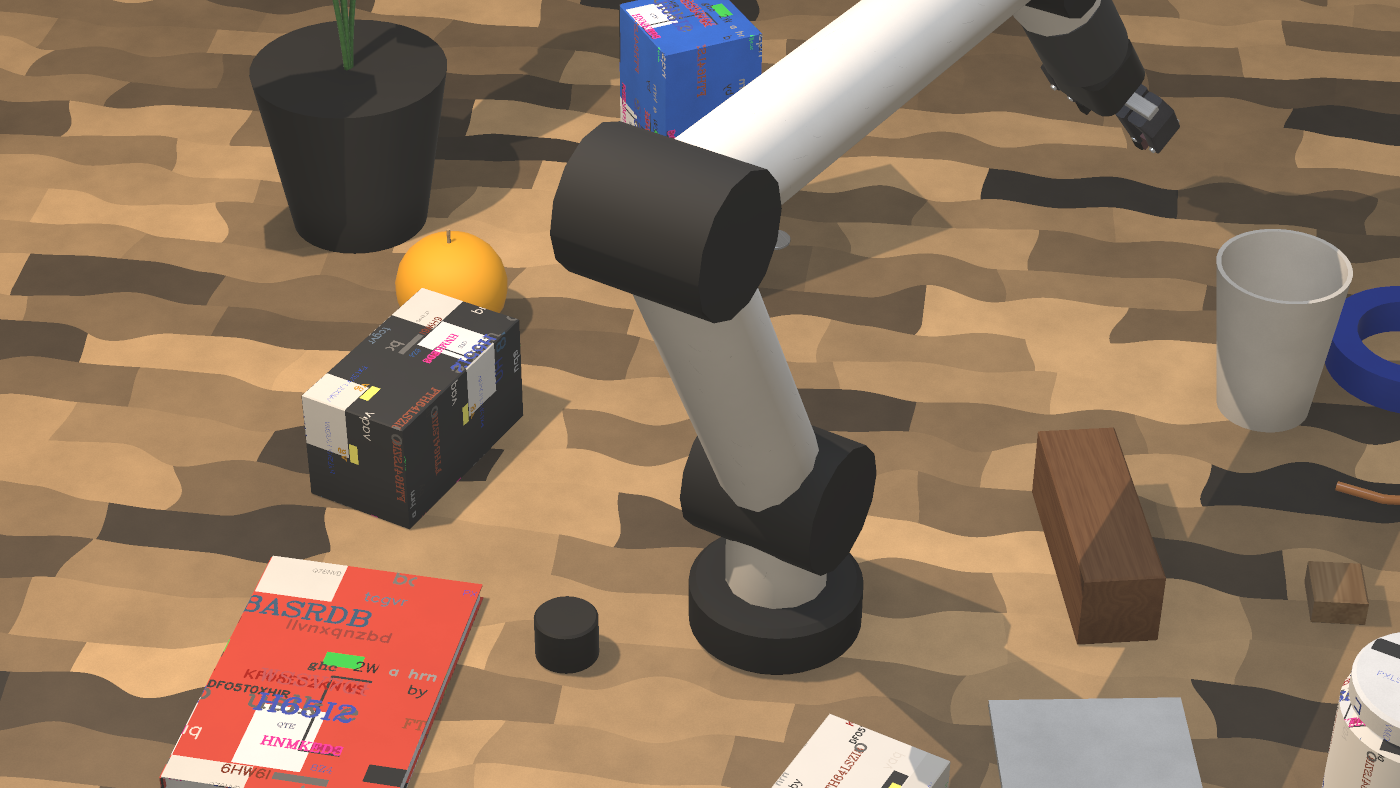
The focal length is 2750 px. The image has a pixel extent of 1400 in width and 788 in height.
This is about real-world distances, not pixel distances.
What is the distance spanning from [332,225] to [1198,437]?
1.983 feet

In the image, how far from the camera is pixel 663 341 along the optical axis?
1369 mm

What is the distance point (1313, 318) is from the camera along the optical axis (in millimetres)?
1687

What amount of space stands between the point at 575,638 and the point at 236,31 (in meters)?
0.798

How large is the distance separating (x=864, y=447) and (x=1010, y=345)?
0.330 meters

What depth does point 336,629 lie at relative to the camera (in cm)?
157.9

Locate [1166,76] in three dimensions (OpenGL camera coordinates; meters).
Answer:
(0.358, 0.243, -2.111)

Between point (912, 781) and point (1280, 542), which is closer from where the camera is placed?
point (912, 781)

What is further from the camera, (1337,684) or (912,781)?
(1337,684)

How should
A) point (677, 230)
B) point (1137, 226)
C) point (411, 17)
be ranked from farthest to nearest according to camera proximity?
point (411, 17) → point (1137, 226) → point (677, 230)

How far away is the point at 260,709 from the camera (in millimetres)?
1526

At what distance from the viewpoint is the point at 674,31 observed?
1745 millimetres

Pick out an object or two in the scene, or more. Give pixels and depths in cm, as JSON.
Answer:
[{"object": "cup", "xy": [1273, 333], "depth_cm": 169.5}]

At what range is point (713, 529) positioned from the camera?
1.539m

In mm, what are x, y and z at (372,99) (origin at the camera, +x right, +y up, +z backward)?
(-219, 197, -1841)

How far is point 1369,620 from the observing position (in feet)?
5.270

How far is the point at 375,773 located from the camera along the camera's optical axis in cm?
148.6

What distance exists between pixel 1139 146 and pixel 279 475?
0.606m
